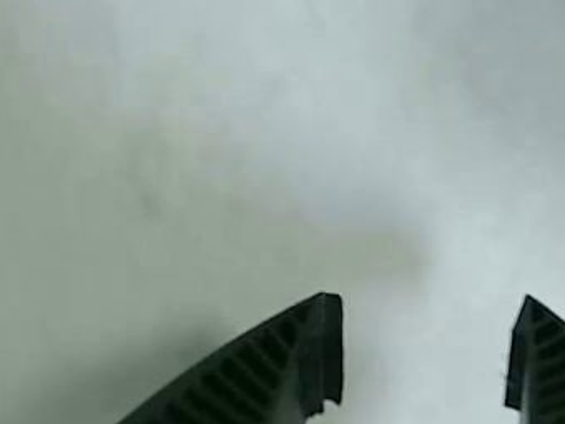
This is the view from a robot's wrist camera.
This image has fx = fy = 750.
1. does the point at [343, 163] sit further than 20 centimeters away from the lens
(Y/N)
N.
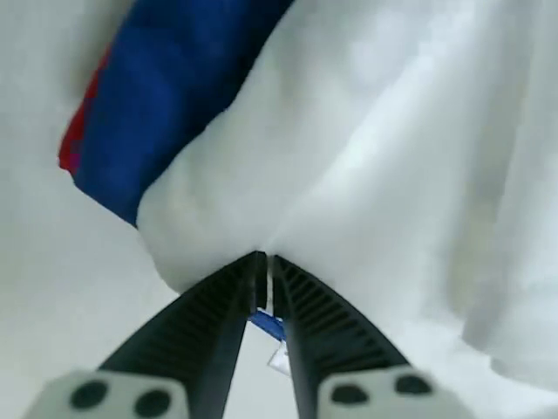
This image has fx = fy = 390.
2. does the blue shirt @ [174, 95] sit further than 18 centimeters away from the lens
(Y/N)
N.
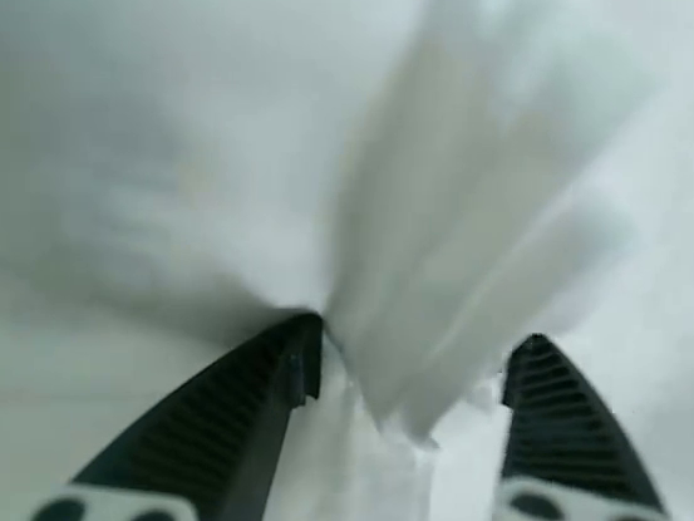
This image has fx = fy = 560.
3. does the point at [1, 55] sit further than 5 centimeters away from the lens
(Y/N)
Y.
